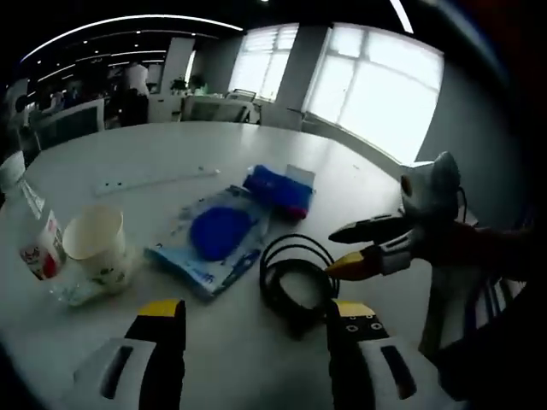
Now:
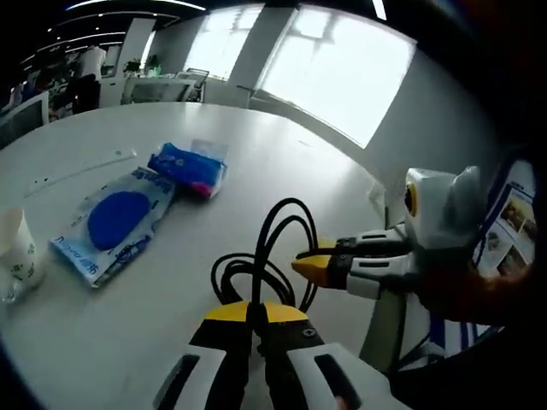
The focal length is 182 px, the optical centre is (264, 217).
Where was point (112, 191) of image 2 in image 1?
[210, 205]
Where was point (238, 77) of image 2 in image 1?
[285, 99]
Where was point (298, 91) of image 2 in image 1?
[344, 113]
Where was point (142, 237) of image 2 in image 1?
[252, 250]
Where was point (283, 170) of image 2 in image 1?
[350, 195]
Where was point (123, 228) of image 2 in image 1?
[232, 241]
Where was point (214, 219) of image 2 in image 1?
[308, 238]
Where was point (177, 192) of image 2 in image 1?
[273, 211]
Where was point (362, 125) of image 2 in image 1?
[406, 146]
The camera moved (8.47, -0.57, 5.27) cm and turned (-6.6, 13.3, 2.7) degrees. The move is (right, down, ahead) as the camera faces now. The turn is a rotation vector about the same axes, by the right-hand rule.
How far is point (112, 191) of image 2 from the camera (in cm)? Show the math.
Same point in image 1: (210, 205)
Lens distortion: too large to triangulate
Depth: about 21.7 cm
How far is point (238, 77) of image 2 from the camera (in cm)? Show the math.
Same point in image 1: (285, 99)
Lens distortion: too large to triangulate
Depth: about 234.6 cm
